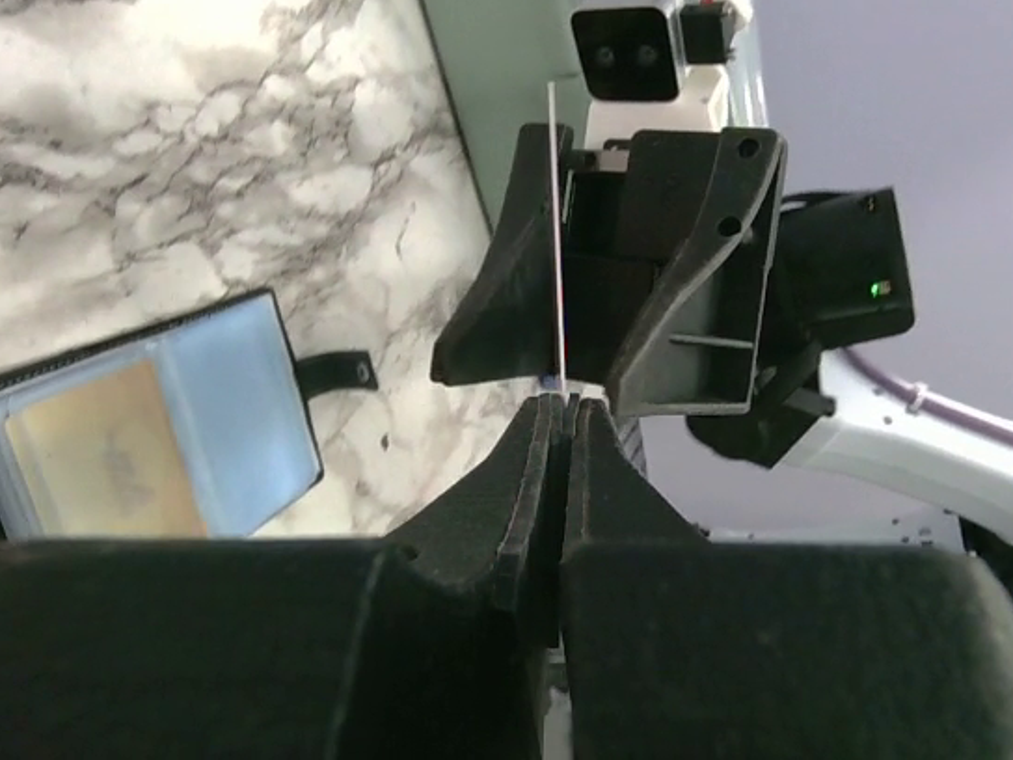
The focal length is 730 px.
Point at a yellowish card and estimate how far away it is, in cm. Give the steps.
Location: (99, 461)
Opposite edges: (31, 494), (177, 447)
Size in pixels = sqrt((177 - 31)^2 + (494 - 447)^2) = 153 px
Real size: about 5.4 cm
Distance from the camera = focal length * real size / size in pixels = 730 * 5.4 / 153 = 25.8 cm
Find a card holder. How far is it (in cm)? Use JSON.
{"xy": [166, 429], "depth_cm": 28.4}
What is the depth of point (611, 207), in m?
0.292
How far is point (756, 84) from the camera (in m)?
0.631
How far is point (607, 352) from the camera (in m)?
0.284
